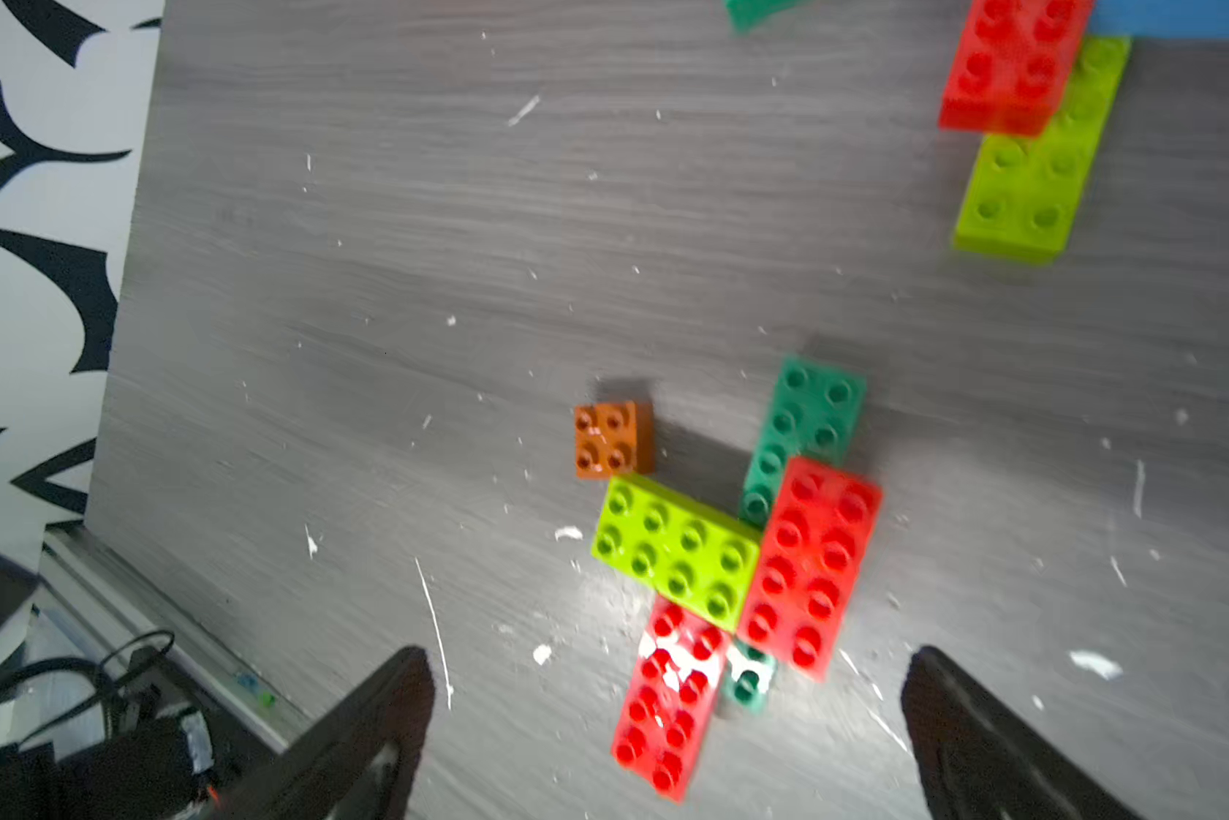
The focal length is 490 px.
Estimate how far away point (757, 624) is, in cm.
17.2
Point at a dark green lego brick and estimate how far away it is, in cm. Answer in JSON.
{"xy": [816, 404], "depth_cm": 18.6}
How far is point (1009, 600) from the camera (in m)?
0.175
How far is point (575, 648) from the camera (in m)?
0.248
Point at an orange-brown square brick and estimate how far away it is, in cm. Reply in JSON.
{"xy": [611, 429], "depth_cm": 21.8}
